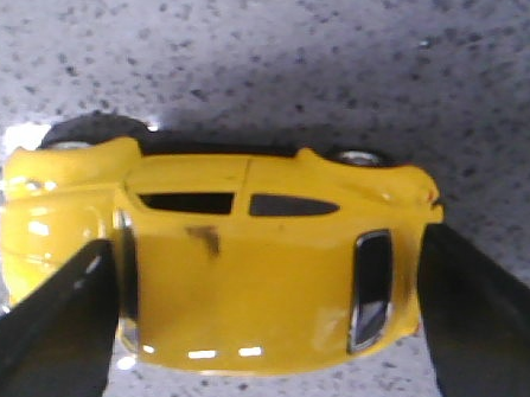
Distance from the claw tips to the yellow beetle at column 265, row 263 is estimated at 0.9 centimetres.
